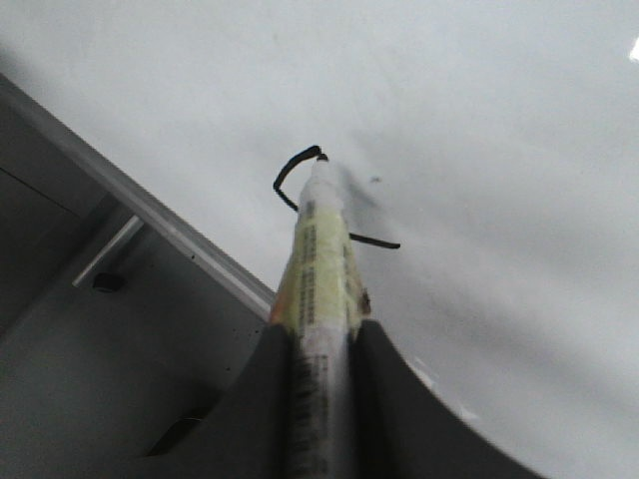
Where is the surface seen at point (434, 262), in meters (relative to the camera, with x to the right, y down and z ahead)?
(0.044, 0.013, 0.194)

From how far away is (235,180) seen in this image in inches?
9.62

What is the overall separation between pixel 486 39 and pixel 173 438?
0.936 metres

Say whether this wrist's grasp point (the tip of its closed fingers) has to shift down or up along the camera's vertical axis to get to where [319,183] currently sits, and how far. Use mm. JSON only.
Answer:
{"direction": "up", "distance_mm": 47}

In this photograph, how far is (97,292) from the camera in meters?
1.217

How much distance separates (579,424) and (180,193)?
0.218m

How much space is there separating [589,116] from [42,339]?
1.332 meters

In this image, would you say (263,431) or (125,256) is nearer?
(263,431)

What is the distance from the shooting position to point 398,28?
0.169 metres

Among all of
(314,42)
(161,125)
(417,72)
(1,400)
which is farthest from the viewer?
(1,400)

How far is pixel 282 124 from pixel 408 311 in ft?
0.322

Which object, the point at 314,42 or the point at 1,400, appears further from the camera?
the point at 1,400

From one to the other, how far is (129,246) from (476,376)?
117.4 centimetres

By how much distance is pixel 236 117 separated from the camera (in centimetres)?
22.8

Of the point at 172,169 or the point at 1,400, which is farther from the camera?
the point at 1,400

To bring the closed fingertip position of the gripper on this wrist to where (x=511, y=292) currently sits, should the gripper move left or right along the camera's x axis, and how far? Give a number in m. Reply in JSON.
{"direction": "right", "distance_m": 0.068}

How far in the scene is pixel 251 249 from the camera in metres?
0.257

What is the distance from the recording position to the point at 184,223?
283mm

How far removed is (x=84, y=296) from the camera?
1219 millimetres

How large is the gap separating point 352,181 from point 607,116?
0.306 feet

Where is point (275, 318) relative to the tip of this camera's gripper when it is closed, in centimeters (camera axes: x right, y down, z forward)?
(-1.3, -0.9, 0.7)

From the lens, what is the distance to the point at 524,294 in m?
0.177

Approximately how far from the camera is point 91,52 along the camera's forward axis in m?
0.273

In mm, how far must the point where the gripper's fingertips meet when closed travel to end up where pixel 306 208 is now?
50

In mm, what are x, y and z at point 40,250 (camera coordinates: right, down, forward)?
(-658, 51, 1147)

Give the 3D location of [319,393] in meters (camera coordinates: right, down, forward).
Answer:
(-0.001, 0.033, 0.097)

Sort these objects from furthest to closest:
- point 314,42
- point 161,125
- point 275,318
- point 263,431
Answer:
point 161,125, point 314,42, point 275,318, point 263,431
